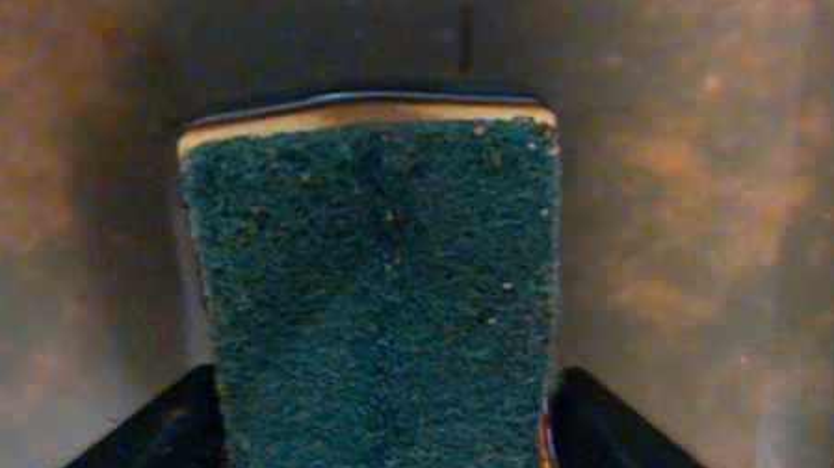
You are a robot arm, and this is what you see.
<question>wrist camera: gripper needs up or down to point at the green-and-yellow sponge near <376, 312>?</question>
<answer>Up.</answer>
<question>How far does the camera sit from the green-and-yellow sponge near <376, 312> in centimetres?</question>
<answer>7.9 cm.</answer>
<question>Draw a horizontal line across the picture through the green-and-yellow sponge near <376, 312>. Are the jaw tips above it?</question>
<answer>No.</answer>
